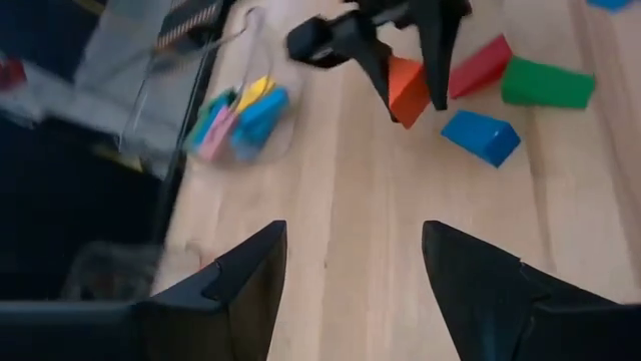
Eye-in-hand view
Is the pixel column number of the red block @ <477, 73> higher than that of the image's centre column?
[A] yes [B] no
[A] yes
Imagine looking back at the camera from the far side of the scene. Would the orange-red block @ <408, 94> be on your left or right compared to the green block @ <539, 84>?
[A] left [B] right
[B] right
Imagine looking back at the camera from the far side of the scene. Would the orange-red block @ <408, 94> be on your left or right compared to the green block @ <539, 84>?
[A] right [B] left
[A] right
